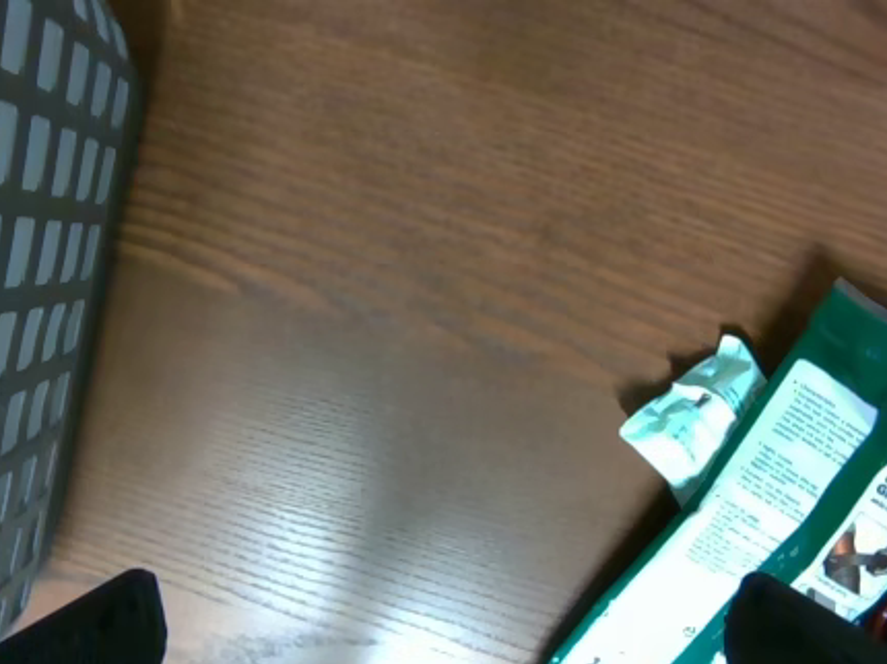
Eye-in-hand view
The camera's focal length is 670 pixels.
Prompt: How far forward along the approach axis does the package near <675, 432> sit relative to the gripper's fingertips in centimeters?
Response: 23.5 cm

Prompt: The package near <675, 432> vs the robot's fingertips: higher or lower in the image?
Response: Higher

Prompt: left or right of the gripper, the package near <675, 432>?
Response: Right

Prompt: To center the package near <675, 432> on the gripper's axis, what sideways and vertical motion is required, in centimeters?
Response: Right: 12.7 cm and down: 11.3 cm

